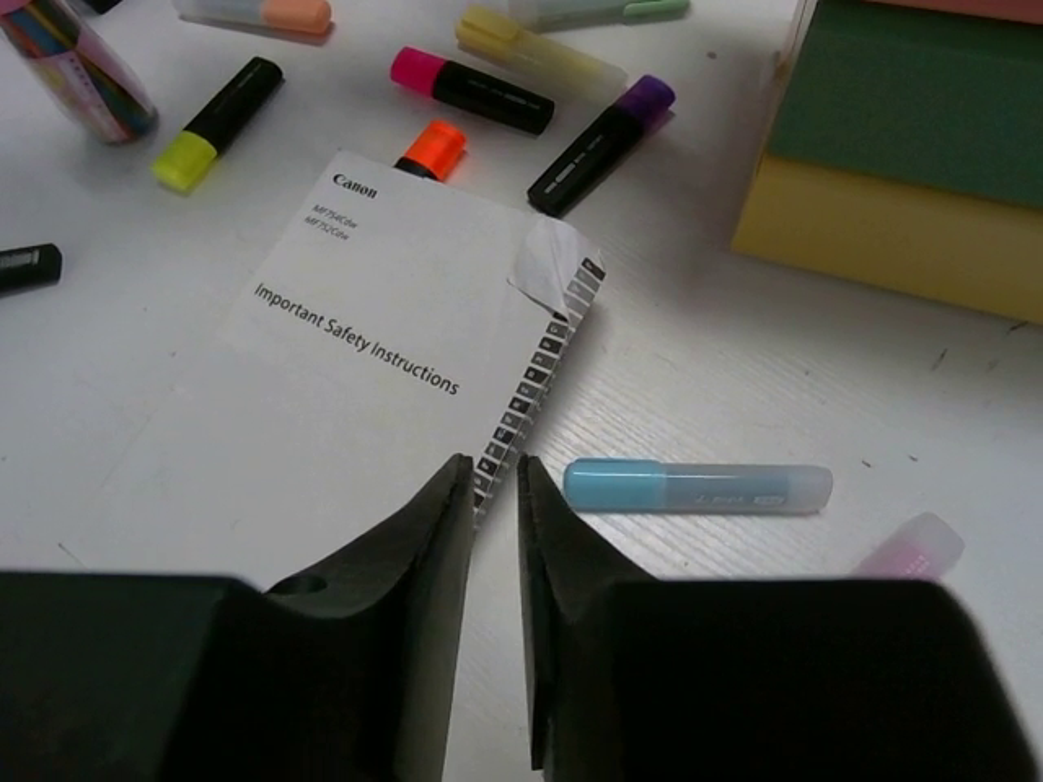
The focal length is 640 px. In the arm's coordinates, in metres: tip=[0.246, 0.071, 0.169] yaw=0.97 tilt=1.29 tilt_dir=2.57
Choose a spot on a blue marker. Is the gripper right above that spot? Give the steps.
Blue marker: pixel (598, 484)
Spot straight below the gripper: (532, 568)
Offset right in the picture: about 0.031 m
Offset up in the picture: about 0.035 m
Picture right, in the arm's axes = (cos(yaw), sin(yaw)) = (cos(0.97), sin(0.97)) = (0.565, 0.825)
Picture up, in the arm's axes = (-sin(yaw), cos(yaw)) = (-0.825, 0.565)
Move = offset right * picture right + offset up * picture up = 0.031 * (0.565, 0.825) + 0.035 * (-0.825, 0.565) = (-0.011, 0.045) m
New position = tip + move = (0.246, 0.071) + (-0.011, 0.045) = (0.235, 0.116) m
Length of the move = sqrt((-0.011)^2 + 0.045^2) = 0.046 m
Lined up (within 0.02 m)? 0.046 >= 0.02, so no
